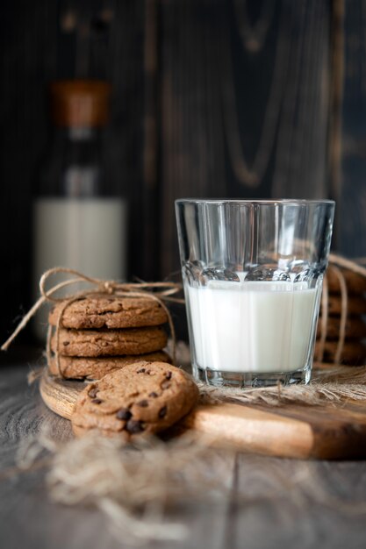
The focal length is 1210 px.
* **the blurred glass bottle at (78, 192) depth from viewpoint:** 0.93 meters.
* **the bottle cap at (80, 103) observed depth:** 0.92 meters.
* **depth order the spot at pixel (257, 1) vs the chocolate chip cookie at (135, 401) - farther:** The spot at pixel (257, 1).
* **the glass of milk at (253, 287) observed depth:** 0.69 meters.
